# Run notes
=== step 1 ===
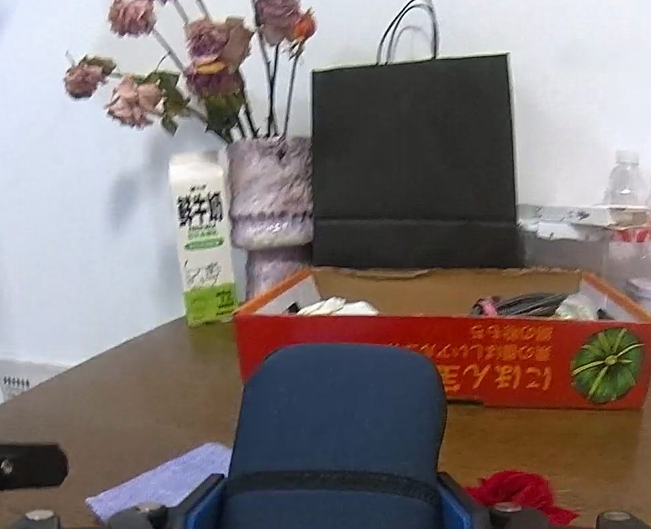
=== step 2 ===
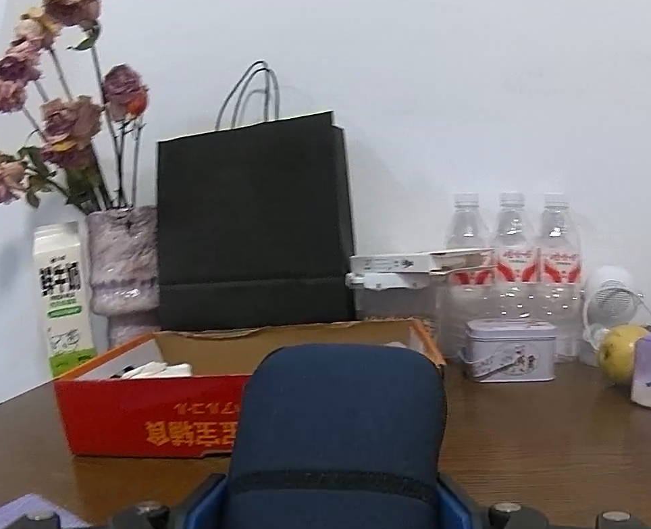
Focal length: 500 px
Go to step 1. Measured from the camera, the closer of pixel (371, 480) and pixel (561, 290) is pixel (371, 480).
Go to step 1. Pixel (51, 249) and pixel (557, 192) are 0.963 m apart.
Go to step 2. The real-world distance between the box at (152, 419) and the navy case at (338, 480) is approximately 0.302 m.
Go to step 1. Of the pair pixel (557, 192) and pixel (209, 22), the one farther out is pixel (557, 192).
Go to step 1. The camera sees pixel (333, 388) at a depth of 0.141 m.
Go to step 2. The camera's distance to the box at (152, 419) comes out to 0.371 m.
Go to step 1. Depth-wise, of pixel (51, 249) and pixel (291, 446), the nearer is pixel (291, 446).
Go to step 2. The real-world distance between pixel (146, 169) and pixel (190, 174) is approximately 0.173 m.
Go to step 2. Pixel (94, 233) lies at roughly 0.650 m from the camera.
